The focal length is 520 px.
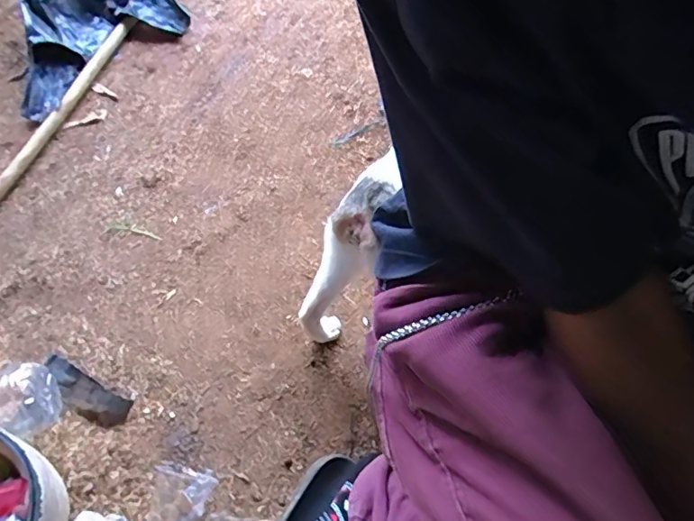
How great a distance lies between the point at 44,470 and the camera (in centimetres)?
51.9

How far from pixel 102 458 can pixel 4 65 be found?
0.841 metres

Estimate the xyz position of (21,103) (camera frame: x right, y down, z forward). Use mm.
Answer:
(-595, -287, 954)

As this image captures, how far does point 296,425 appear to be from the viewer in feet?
2.221

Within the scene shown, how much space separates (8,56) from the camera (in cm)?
105.5

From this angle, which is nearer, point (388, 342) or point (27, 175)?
point (388, 342)

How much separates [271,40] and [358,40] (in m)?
0.177

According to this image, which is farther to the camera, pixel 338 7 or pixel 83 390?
pixel 338 7

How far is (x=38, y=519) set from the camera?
48.3 cm

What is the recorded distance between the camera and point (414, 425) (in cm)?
37.6

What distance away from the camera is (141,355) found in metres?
0.713

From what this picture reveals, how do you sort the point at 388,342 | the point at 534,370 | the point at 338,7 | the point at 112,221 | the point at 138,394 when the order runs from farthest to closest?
the point at 338,7, the point at 112,221, the point at 138,394, the point at 388,342, the point at 534,370

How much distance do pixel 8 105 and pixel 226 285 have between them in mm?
587

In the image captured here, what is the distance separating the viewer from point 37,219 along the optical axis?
83.9 centimetres

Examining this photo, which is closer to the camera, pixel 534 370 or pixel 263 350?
pixel 534 370

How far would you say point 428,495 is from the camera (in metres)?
0.344

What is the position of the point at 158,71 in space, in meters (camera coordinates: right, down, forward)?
(-0.368, -0.368, 1.019)

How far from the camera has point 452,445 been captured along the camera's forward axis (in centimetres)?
33.1

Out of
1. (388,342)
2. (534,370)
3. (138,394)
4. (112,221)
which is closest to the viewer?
(534,370)

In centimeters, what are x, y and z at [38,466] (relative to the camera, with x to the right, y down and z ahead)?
(-30.6, 20.4, 51.9)

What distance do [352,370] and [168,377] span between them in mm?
246

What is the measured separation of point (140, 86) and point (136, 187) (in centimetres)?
25.2

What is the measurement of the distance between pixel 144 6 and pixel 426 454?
1077 millimetres
